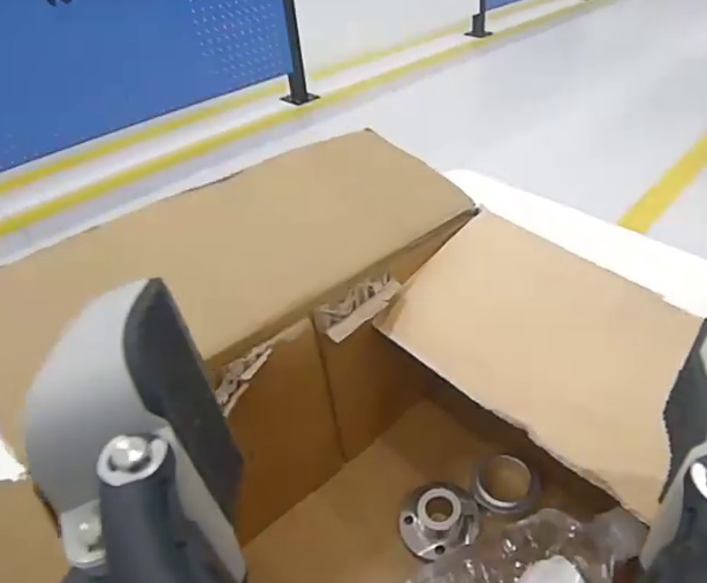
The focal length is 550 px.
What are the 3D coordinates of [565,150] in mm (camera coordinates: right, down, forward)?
(904, -604, 2264)

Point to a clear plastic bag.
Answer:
[508, 582]

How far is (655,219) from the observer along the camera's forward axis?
6.029ft

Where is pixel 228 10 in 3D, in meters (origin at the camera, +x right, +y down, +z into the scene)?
(-0.506, -1.141, 2.309)

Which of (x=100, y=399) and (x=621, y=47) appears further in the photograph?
(x=621, y=47)

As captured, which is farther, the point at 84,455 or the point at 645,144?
the point at 645,144

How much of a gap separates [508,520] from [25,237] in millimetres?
1975

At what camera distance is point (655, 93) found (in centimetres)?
263.6

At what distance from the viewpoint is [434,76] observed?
2.95 meters

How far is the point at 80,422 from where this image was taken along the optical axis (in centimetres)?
9.1

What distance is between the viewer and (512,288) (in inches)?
13.43

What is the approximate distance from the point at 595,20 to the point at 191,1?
279.6cm

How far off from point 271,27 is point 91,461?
105.52 inches

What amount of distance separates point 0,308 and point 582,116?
266.2 cm

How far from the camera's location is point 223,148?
2369 millimetres

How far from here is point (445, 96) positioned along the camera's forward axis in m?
2.76

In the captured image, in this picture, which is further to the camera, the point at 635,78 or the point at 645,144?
the point at 635,78

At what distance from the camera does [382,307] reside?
0.35m
